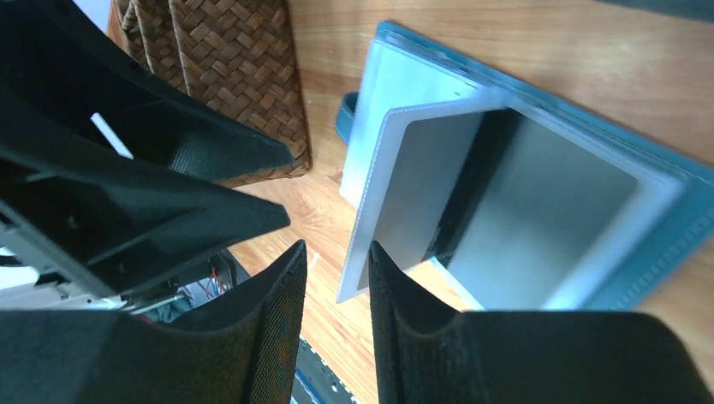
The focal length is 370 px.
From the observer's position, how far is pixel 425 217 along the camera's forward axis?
0.549 ft

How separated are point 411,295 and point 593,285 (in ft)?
0.27

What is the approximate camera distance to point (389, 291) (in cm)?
9.0

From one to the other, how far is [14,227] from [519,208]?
0.600ft

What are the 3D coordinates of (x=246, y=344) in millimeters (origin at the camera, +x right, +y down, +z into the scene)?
(-19, 24, 62)

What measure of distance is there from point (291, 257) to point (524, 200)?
0.09 meters

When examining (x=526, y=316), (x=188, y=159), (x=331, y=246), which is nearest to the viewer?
(x=526, y=316)

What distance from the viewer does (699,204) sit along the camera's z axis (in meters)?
0.11

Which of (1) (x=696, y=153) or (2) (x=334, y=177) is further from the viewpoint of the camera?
(2) (x=334, y=177)

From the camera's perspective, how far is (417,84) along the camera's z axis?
166 millimetres

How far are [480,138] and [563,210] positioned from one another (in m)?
0.04

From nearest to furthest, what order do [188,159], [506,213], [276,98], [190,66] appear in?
[506,213], [188,159], [190,66], [276,98]

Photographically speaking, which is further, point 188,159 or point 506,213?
point 188,159

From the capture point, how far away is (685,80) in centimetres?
10.7

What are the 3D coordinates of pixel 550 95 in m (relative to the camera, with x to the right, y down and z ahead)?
(0.071, -0.039, 0.134)

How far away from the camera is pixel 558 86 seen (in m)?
0.13

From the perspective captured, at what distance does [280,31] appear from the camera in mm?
253

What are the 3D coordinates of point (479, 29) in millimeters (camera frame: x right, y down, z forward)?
(51, -71, 151)

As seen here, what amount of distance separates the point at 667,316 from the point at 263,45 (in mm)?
254

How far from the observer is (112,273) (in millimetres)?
151

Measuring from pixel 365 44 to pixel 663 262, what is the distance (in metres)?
0.17

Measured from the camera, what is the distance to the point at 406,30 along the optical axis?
0.18 m

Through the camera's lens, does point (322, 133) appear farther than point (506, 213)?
Yes
